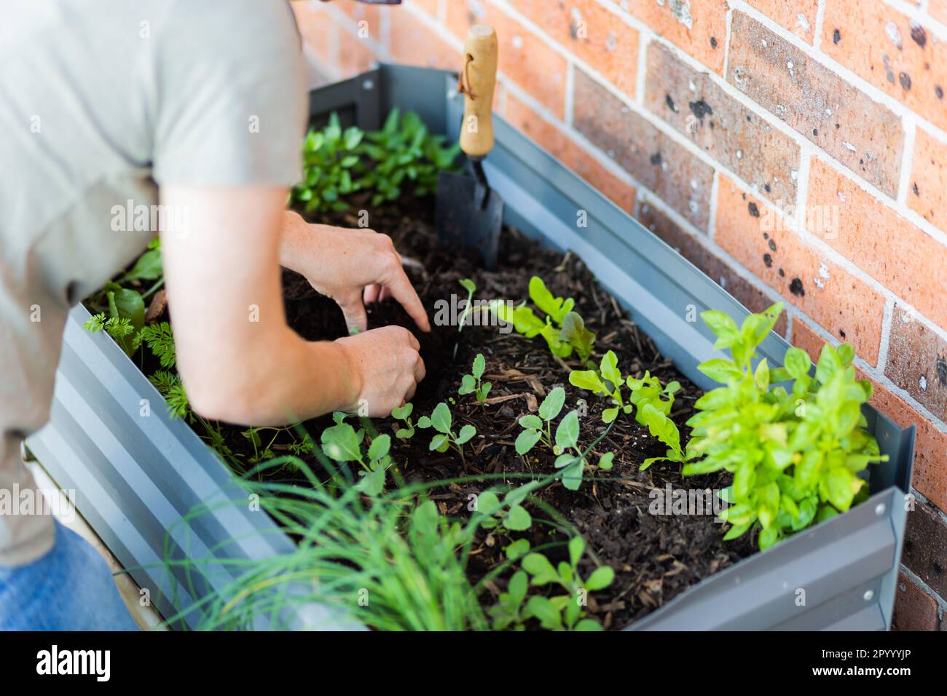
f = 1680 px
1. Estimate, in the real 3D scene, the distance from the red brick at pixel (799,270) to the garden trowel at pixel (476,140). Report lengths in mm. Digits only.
319
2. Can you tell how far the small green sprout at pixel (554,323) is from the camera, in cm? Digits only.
149.0
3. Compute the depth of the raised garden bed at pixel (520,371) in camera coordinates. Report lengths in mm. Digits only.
1424
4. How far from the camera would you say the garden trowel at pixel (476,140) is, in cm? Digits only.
151.1
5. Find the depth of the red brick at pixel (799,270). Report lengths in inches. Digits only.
54.6
